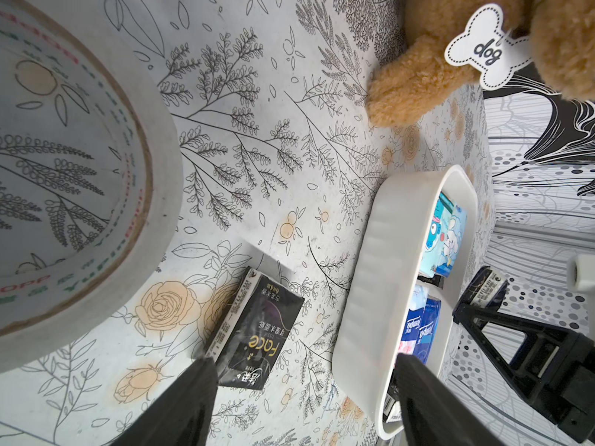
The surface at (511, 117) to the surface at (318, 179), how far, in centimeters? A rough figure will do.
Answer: ~52 cm
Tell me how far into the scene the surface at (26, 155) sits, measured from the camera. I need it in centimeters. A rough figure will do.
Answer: ~9 cm
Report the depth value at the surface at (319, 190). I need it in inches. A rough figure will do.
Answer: ~8 in
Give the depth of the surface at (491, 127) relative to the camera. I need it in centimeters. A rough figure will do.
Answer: ~53 cm
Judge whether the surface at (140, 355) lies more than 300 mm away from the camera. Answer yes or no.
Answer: no
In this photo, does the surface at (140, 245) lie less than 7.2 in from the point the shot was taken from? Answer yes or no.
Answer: yes
